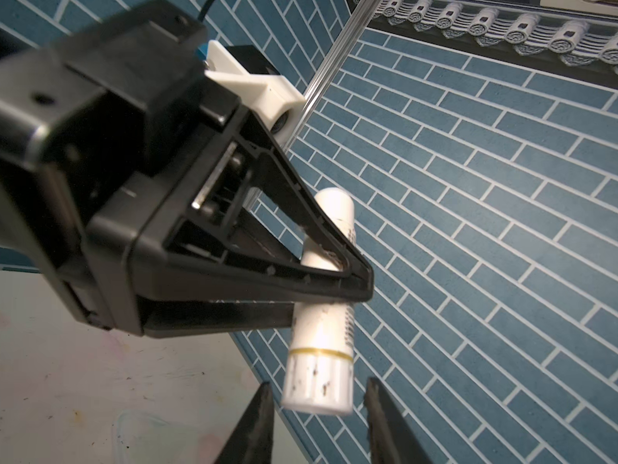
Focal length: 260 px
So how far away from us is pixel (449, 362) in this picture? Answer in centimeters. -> 45 centimeters
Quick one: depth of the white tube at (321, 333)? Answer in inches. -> 4 inches
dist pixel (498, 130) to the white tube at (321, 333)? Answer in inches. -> 23 inches
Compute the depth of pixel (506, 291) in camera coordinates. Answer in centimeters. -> 44 centimeters
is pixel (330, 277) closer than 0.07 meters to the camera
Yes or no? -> No
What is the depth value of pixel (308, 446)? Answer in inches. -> 22 inches
